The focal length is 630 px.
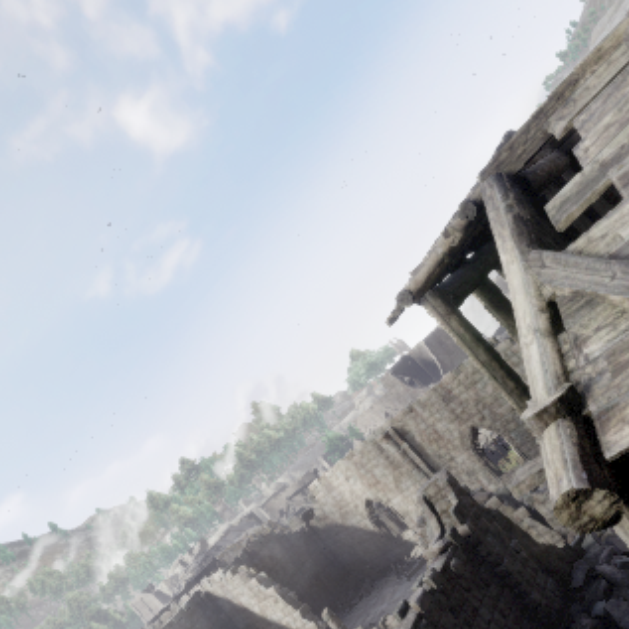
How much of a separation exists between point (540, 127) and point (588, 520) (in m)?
6.49

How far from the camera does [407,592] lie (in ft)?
105

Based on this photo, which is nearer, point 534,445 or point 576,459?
point 576,459

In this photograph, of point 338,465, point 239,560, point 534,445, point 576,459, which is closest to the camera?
point 576,459

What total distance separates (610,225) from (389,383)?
5995cm

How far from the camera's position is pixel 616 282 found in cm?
705

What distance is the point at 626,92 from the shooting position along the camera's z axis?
9.27 m

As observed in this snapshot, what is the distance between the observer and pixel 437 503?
19.2 metres

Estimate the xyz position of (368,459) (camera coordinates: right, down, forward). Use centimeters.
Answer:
(291, 870, 3739)

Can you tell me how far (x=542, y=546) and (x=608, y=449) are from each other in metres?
15.6

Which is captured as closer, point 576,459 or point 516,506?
point 576,459

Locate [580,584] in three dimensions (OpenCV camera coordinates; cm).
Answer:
(739, 782, 1866)

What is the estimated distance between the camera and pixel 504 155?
1090 cm

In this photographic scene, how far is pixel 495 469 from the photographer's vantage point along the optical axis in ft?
112

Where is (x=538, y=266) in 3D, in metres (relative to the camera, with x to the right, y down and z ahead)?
(2.52, -0.46, 8.21)

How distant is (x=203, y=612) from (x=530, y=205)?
1165 inches

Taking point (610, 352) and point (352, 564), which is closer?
point (610, 352)

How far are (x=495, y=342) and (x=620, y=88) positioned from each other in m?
24.3

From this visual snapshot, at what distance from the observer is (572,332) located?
290 inches

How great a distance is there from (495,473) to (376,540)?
9090 mm

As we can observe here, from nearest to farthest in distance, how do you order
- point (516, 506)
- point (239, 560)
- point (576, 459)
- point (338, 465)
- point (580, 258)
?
1. point (576, 459)
2. point (580, 258)
3. point (516, 506)
4. point (239, 560)
5. point (338, 465)

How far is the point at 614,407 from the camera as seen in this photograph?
6.25 meters

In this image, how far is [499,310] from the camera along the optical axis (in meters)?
14.0
